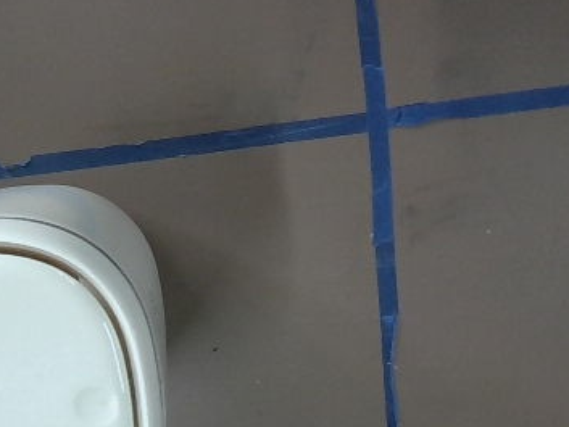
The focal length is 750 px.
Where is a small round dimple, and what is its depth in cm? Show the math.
Location: (95, 405)
Edges: (74, 407), (116, 407)
Span in the image = 116 − 74 = 42 px
Actual span ≈ 1.4 cm
Distance = focal length × actual span / span in the image = 750 × 1.4 / 42 = 25.0 cm
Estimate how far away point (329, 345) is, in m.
0.393
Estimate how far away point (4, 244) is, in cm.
24.2
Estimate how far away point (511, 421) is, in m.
0.401
